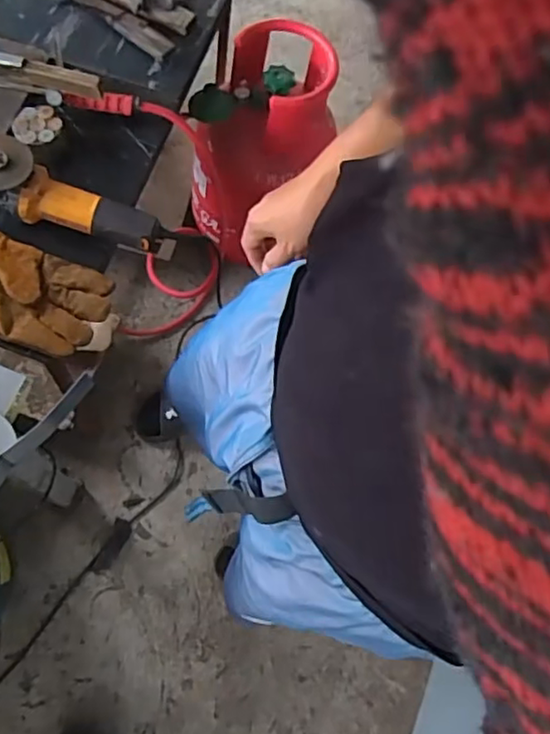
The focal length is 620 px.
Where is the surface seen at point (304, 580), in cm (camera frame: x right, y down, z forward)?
(2.3, 17.5, 53.2)

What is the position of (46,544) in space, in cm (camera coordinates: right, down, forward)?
(-48.6, 37.3, 130.7)

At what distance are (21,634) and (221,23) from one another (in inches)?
49.50

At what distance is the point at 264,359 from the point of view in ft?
1.804

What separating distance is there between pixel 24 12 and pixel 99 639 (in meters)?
1.205

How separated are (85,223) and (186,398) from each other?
300 millimetres

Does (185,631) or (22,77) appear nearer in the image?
(22,77)

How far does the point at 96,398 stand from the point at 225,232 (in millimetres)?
475

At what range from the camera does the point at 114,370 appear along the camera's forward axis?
1.412 m

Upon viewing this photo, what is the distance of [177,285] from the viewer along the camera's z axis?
1.540 m

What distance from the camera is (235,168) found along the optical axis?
1.136 metres

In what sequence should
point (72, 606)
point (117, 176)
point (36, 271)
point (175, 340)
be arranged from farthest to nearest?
point (175, 340) → point (72, 606) → point (117, 176) → point (36, 271)

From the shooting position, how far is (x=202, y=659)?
1.302 m

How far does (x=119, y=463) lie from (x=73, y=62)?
0.829 meters

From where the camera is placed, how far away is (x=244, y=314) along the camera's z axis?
0.601 meters

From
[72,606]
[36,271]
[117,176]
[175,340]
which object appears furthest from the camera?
[175,340]

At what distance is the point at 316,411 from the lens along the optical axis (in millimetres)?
380

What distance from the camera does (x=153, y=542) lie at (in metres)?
1.336

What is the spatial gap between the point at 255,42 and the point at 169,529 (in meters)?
0.997

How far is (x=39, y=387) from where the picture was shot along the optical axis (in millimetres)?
1302

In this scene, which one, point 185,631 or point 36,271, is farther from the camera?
point 185,631

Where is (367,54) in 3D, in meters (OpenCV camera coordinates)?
(0.275, -0.944, 1.851)

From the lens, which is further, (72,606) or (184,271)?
(184,271)
